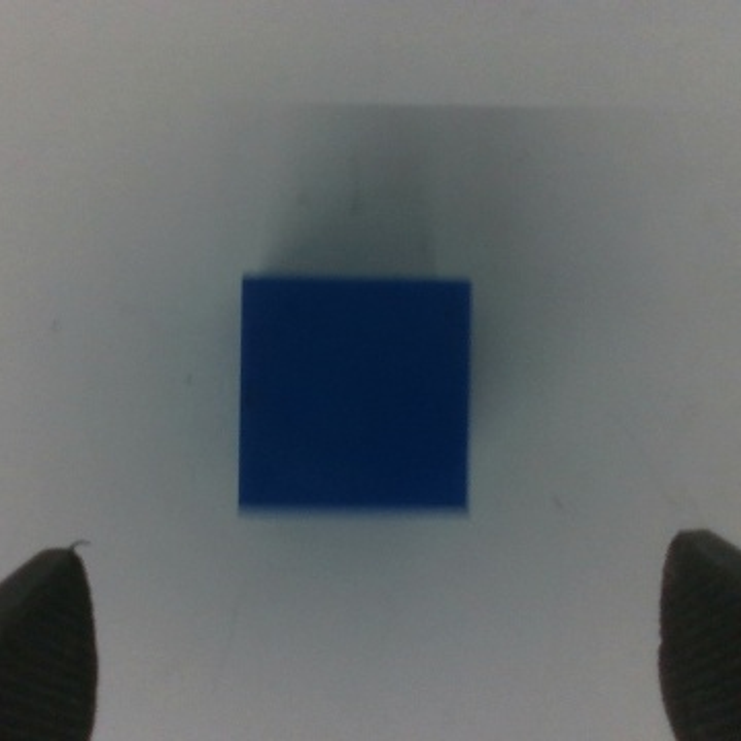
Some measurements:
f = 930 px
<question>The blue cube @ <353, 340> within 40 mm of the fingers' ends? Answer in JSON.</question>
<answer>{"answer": false}</answer>
